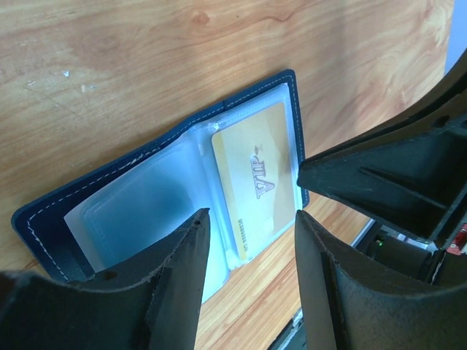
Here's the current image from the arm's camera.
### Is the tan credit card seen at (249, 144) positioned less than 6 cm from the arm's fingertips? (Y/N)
Y

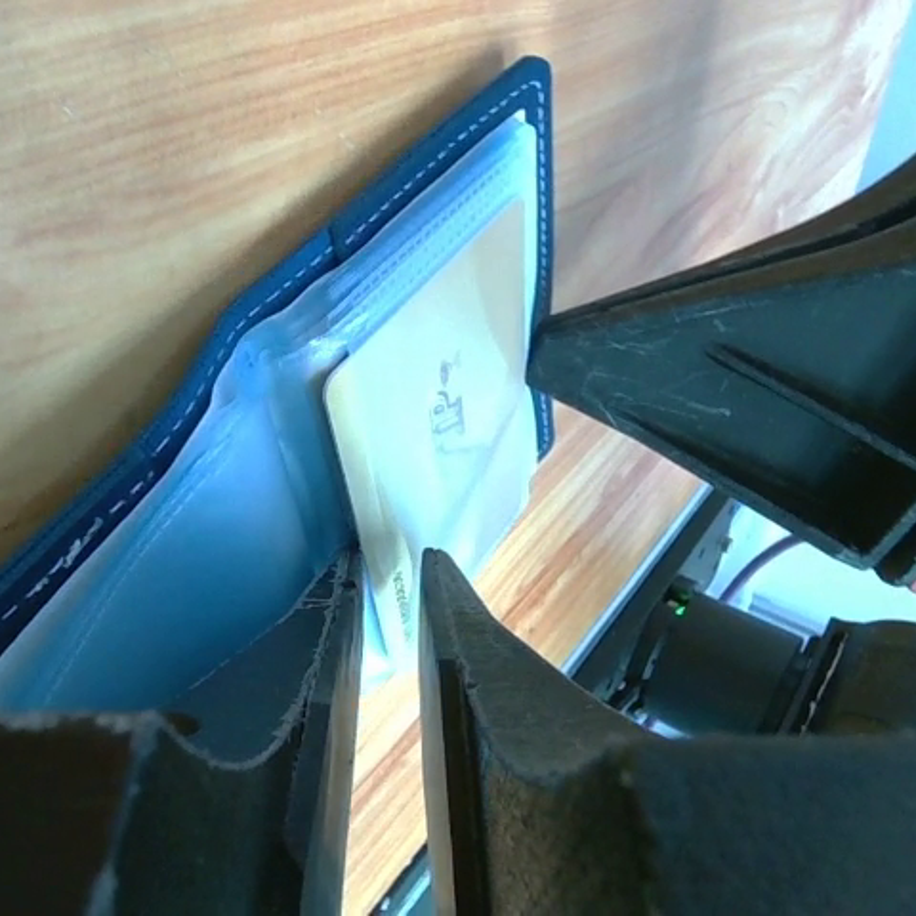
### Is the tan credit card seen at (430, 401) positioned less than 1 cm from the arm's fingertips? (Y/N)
N

